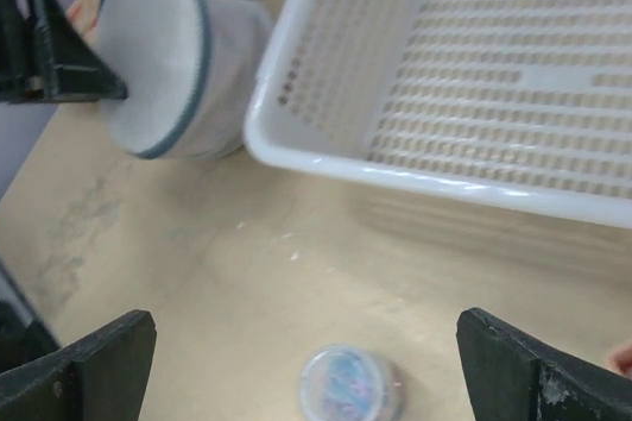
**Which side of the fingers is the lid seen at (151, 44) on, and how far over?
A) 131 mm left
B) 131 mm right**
A) 131 mm left

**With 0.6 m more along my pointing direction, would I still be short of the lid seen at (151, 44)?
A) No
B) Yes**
A) No

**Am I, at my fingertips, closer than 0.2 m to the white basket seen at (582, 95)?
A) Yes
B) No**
B) No

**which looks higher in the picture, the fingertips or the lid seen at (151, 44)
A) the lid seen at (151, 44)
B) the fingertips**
A) the lid seen at (151, 44)

